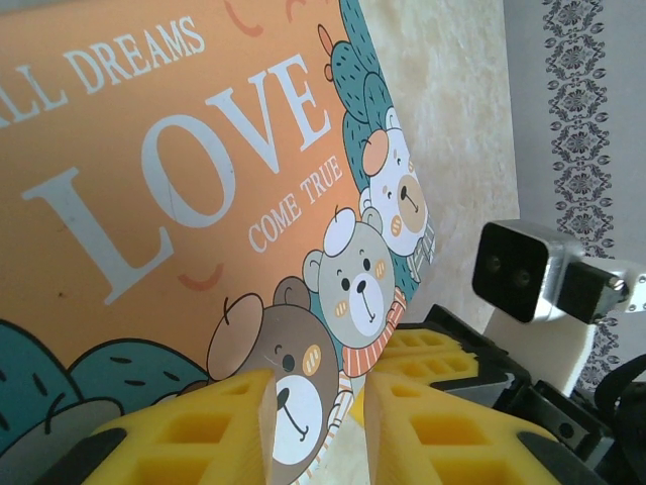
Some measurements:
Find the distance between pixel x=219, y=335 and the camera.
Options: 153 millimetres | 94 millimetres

94 millimetres

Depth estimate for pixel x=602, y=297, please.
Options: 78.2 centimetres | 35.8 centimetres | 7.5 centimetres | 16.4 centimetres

16.4 centimetres

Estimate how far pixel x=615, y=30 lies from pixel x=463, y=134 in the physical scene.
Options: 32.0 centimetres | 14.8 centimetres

32.0 centimetres

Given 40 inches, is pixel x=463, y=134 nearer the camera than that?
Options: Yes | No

Yes

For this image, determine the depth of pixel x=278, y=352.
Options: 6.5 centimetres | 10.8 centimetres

10.8 centimetres

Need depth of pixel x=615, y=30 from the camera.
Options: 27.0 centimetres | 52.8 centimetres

52.8 centimetres

